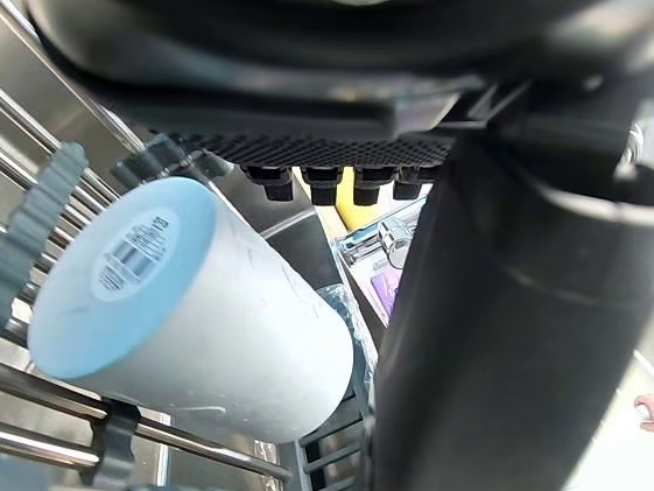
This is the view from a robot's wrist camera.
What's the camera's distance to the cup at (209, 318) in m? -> 0.11
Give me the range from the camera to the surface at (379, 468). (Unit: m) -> 0.07
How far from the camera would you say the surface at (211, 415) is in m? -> 0.12
